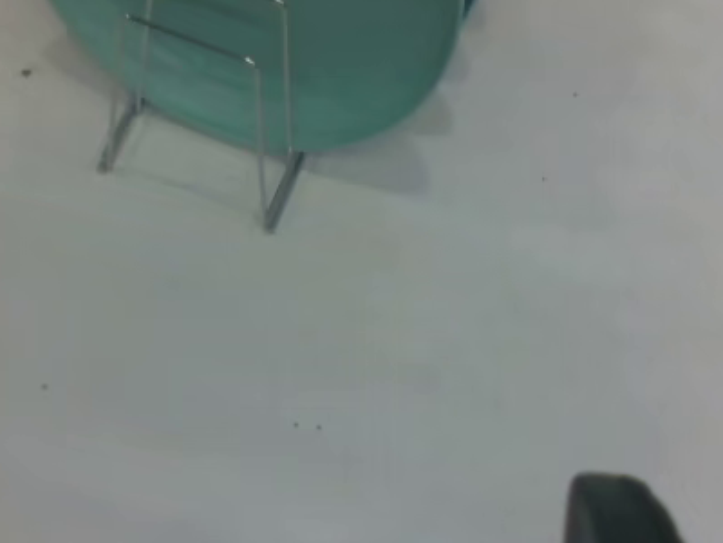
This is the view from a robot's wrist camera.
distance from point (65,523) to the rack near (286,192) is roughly 18.4 centimetres
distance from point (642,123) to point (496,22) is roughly 9.4 centimetres
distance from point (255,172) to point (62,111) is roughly 10.0 centimetres
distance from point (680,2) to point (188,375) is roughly 35.0 centimetres
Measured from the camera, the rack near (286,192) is 51.9 centimetres away.
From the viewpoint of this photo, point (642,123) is 57.1 centimetres away.
